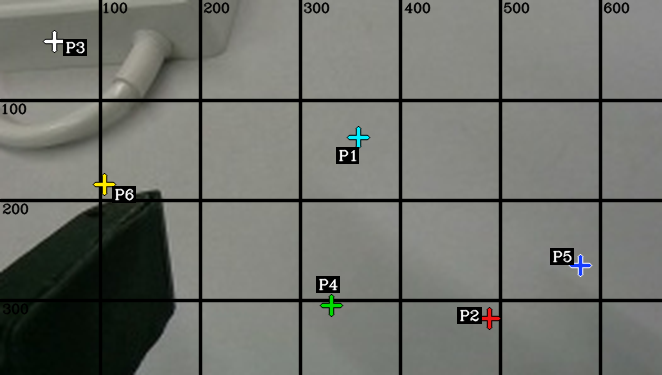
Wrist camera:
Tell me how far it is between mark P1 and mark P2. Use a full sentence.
distance from mark P1 to mark P2 is roughly 6.4 cm
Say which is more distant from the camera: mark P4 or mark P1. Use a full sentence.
Between mark P4 and mark P1, the more distant from the lens is mark P1.
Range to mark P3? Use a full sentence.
The depth of mark P3 is 19.2 cm.
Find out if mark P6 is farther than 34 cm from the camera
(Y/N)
N
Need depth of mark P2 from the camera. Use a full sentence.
In this image, the depth of mark P2 is roughly 12.5 cm.
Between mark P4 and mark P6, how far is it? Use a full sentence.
A straight line from mark P6 to mark P4 would be 8.1 cm long.
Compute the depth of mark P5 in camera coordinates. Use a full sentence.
Seen from the camera, mark P5 lies at a depth of 12.7 cm.
